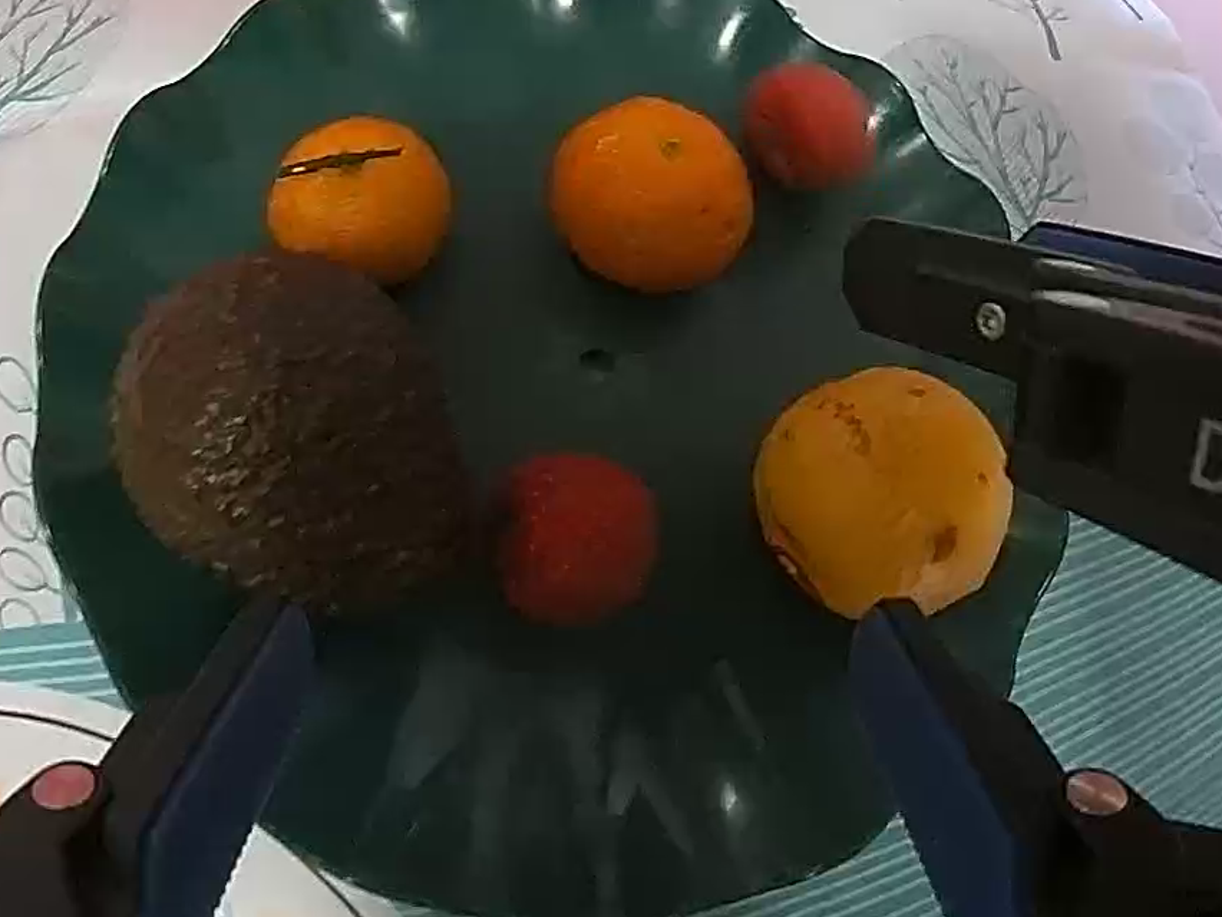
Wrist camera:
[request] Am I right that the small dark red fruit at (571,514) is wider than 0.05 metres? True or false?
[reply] false
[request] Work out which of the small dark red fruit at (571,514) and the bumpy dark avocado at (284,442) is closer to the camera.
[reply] the bumpy dark avocado
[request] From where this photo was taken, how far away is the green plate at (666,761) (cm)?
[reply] 16.8 centimetres
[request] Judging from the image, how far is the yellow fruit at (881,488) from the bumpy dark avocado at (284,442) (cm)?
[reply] 10.6 centimetres
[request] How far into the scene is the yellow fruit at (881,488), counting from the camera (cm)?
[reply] 15.6 centimetres
